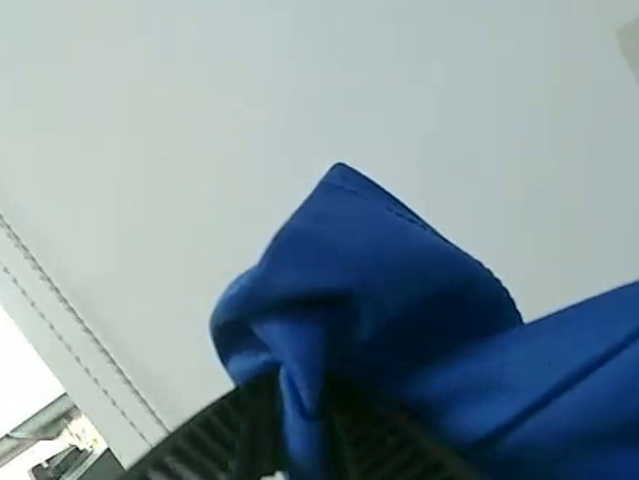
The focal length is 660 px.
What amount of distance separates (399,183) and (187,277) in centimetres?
21.3

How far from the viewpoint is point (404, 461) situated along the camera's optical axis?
0.338 feet

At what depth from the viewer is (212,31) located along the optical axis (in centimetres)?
59.7

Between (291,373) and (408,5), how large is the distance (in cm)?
50.8

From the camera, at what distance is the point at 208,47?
0.60 m

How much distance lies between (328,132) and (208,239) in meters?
0.15

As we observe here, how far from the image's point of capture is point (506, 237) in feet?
1.88

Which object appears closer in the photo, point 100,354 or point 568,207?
point 568,207

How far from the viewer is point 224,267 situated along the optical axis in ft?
2.00

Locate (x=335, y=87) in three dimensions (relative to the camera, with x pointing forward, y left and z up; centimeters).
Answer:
(58.5, -1.4, 13.3)

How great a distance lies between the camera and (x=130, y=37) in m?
0.61

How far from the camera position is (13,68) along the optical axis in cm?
61.9

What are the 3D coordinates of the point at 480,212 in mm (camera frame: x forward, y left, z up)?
(574, -140, 24)

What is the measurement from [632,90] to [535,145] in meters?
0.09

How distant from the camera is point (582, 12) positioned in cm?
55.5

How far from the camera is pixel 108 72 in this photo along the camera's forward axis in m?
0.61

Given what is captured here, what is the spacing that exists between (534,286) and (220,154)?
0.30 m

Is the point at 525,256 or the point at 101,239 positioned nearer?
the point at 525,256

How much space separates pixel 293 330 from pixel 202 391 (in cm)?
51.9

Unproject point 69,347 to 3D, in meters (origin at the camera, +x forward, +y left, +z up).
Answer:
(0.624, 0.235, -0.101)

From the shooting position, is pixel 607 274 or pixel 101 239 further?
pixel 101 239
